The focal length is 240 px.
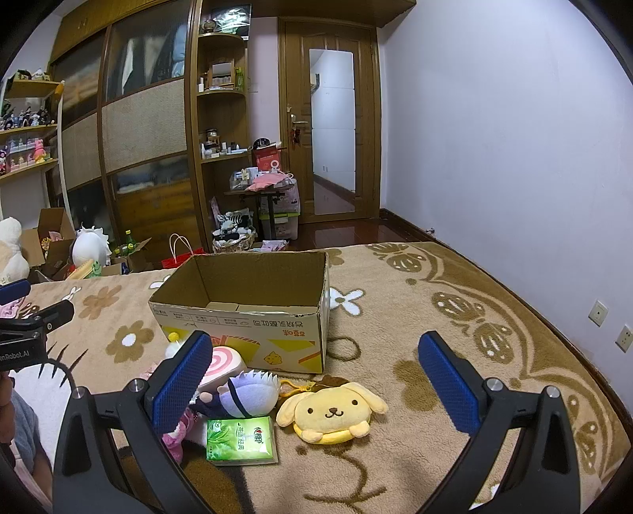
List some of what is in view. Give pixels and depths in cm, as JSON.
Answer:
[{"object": "pink swirl-patterned round cushion", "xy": [221, 364], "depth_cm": 26.7}, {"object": "glazed wooden door", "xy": [332, 130], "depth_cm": 197.4}, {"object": "green tissue pack", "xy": [241, 439], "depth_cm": 19.8}, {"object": "purple-haired doll plush", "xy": [247, 395], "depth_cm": 22.3}]

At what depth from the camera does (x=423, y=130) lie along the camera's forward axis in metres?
1.511

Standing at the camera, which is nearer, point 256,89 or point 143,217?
point 143,217

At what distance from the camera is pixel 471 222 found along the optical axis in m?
1.262

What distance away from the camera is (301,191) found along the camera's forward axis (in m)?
2.099

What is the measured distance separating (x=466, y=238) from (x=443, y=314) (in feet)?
3.971

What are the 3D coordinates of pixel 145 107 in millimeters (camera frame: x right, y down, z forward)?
(-1058, -962, 1002)

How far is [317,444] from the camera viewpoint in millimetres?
219

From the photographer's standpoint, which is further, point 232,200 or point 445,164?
point 232,200

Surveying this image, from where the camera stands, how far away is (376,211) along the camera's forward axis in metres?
2.370

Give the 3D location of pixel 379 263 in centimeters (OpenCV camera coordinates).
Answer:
(15.0, 0.2, 56.8)

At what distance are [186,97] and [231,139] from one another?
47.0 centimetres

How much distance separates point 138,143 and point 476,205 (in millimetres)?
2111

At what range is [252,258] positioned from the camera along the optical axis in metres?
0.394

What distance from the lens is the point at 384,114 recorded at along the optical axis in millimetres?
1935

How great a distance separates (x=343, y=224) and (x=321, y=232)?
292mm

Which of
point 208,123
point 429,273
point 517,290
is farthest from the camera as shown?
point 208,123

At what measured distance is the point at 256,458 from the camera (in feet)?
0.596
